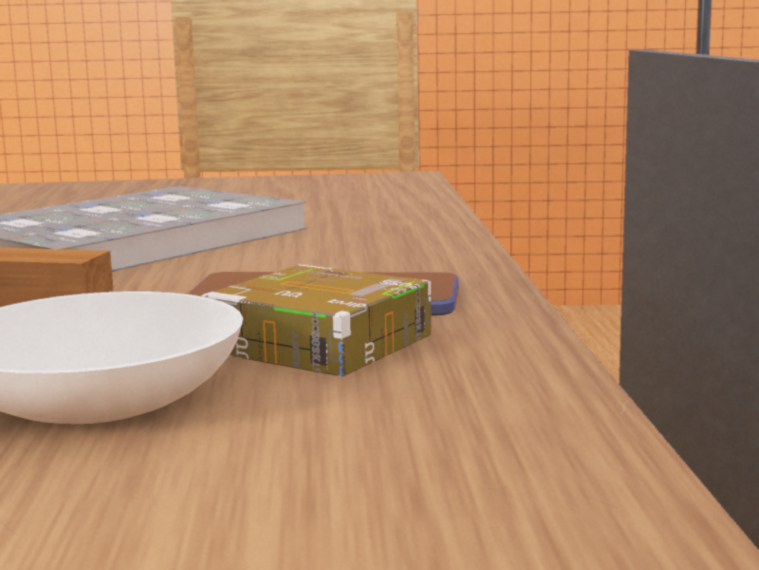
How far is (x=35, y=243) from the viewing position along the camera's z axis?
71.4 cm

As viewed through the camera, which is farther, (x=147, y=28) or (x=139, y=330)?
(x=147, y=28)

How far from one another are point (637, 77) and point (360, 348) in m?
0.723

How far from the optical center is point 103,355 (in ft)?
1.693

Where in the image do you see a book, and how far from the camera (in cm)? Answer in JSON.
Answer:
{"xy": [153, 224], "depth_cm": 77.2}

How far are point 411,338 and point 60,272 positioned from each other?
195 mm

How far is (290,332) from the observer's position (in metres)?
0.514

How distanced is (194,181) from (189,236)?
0.366m

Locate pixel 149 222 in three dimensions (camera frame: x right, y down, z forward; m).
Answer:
(-0.159, -0.043, 0.780)

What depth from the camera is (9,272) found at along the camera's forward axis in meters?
0.606

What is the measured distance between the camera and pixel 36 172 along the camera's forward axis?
3218 millimetres

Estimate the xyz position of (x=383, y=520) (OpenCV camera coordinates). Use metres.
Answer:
(0.001, 0.075, 0.359)

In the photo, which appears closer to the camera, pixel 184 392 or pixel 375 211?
pixel 184 392

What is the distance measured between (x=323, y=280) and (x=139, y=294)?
0.300 ft

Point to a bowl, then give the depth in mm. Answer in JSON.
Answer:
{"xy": [109, 343], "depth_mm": 520}

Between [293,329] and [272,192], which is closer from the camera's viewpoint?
[293,329]

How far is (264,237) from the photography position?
828mm

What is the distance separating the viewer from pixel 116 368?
41.4cm

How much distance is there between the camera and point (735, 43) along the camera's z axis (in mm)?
3039
